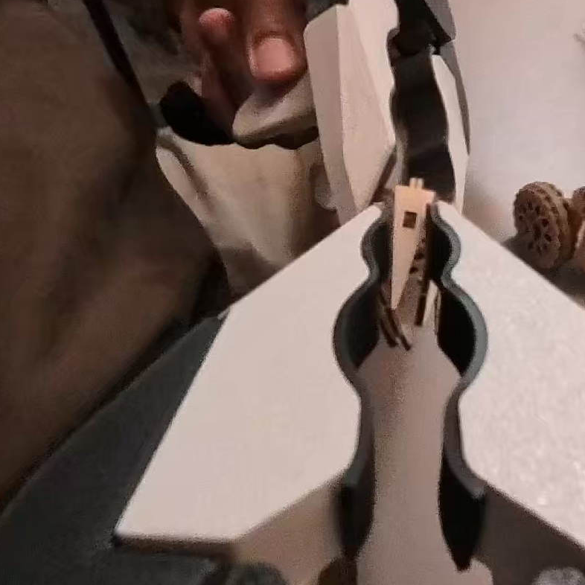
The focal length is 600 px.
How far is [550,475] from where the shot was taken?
0.221ft

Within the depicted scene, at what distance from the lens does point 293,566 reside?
0.07m

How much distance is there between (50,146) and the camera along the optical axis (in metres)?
0.26

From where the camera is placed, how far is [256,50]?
0.19 meters

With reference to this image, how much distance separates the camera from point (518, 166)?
26.4 centimetres

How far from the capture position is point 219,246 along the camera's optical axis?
0.33 m

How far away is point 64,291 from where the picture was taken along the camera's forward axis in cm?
23.6

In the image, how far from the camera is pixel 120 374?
0.23m

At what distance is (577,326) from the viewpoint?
87 mm

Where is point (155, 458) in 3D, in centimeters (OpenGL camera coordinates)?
(-1.5, -2.0, -7.8)
